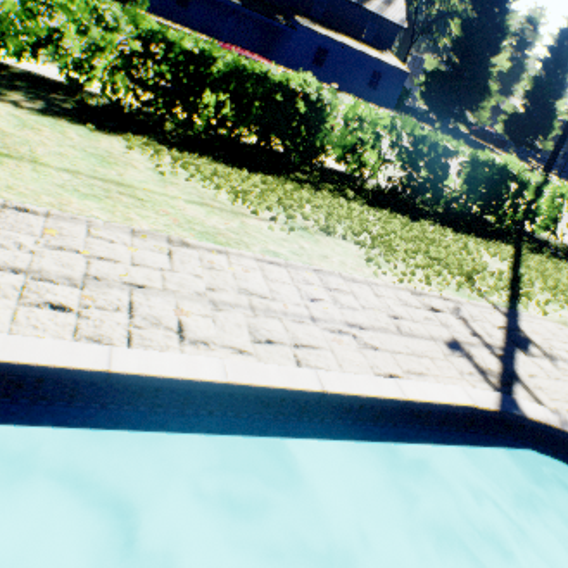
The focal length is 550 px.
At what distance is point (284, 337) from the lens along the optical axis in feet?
17.8

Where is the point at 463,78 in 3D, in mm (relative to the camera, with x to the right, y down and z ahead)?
(13822, -15886, 39441)

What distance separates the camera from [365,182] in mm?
13070

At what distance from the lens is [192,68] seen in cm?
1122

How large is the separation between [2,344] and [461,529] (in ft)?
16.1

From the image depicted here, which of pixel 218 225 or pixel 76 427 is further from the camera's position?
pixel 218 225

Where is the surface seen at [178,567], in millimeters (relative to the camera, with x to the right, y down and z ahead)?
(-839, 2409, 5419)

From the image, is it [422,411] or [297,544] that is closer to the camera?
[422,411]

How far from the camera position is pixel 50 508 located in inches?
186

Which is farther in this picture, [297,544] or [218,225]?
[218,225]

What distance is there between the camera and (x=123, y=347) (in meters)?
4.47

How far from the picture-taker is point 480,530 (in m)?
6.23

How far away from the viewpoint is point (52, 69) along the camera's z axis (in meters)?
11.5

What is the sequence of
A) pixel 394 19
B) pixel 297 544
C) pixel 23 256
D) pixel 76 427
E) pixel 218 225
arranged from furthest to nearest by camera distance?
pixel 394 19, pixel 218 225, pixel 297 544, pixel 23 256, pixel 76 427

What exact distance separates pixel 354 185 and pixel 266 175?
2769 millimetres

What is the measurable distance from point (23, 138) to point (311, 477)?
18.8ft

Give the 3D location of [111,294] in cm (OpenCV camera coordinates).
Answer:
(-142, 5, 514)

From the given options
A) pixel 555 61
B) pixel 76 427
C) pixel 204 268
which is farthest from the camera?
pixel 555 61

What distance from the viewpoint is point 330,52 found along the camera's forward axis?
135 feet

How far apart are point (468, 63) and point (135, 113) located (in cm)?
3495

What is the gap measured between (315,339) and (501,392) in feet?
7.09

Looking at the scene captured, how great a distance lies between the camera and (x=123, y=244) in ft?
19.9

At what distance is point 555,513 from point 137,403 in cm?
457
